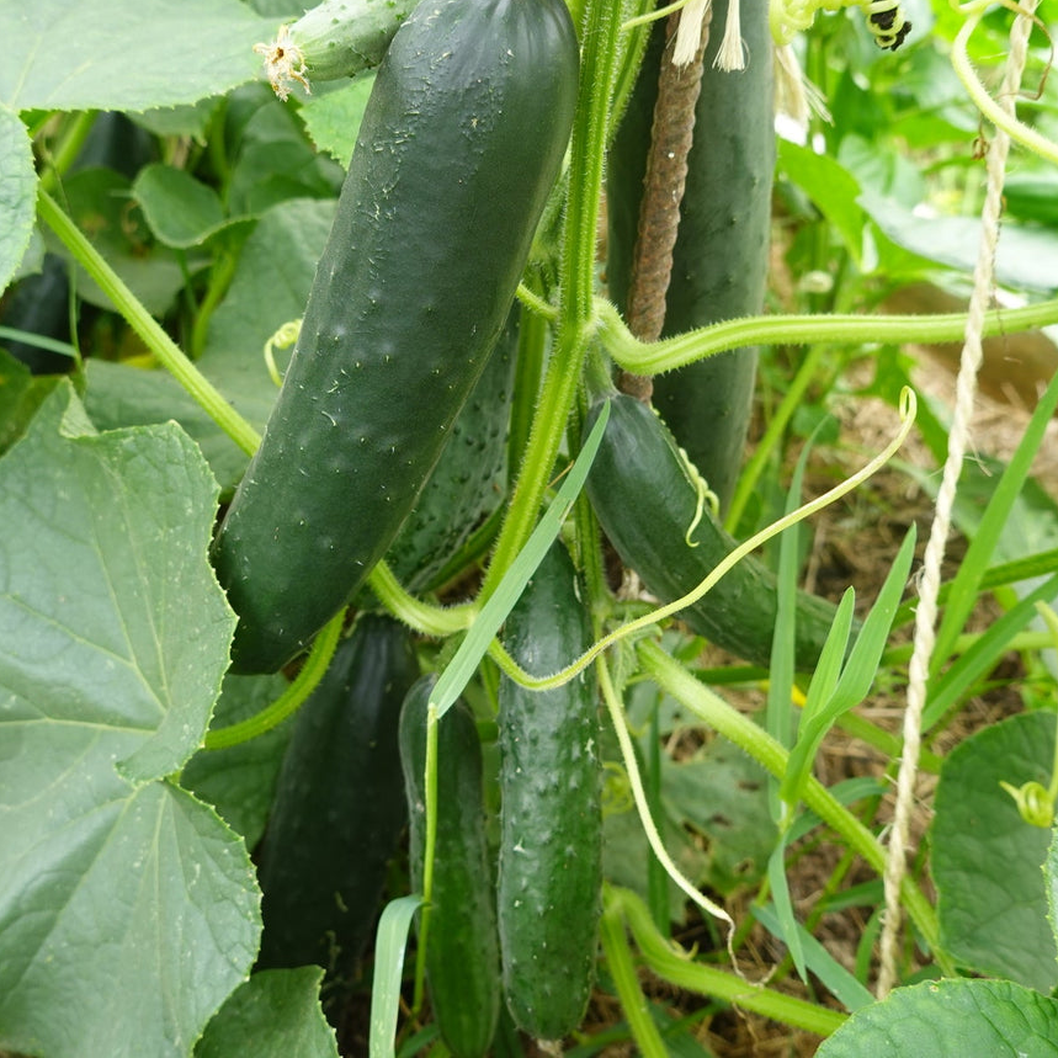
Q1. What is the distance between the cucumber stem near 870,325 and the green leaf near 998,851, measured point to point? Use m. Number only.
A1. 0.153

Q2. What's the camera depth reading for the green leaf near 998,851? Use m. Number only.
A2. 0.467

